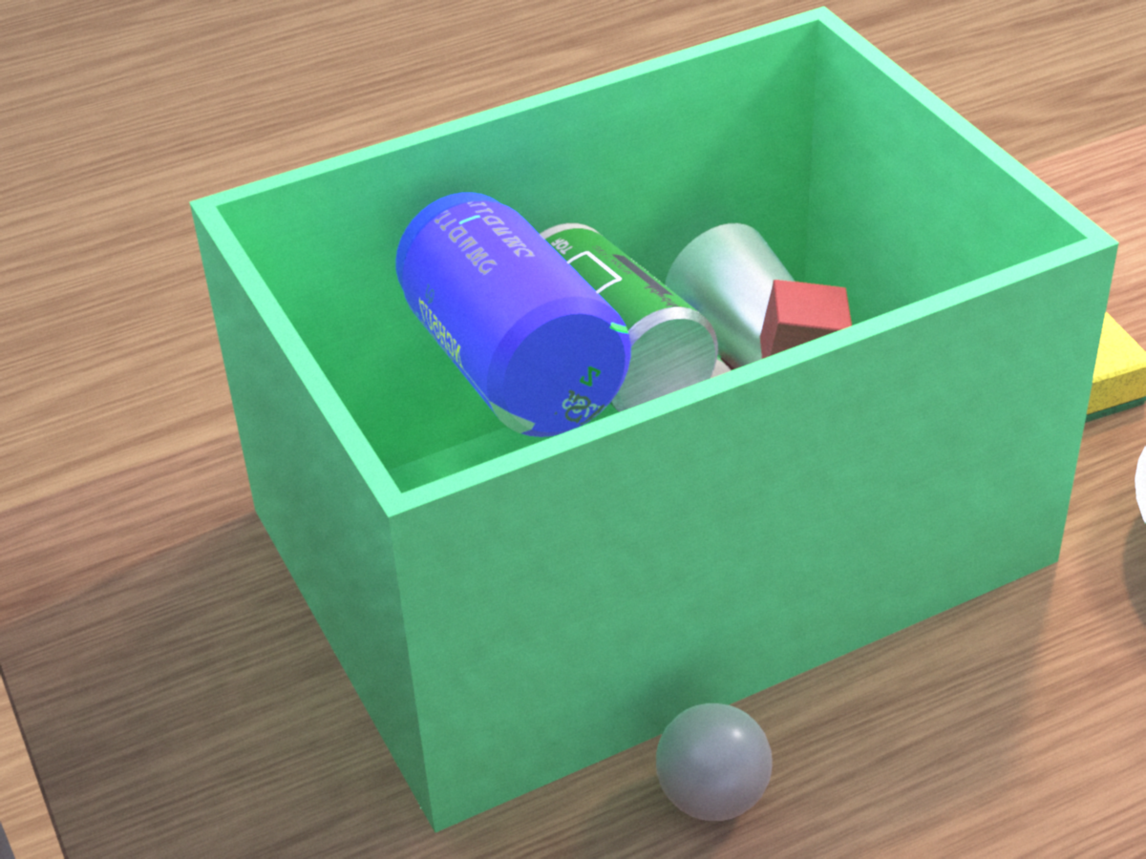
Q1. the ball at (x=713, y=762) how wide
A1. Close to 55 millimeters.

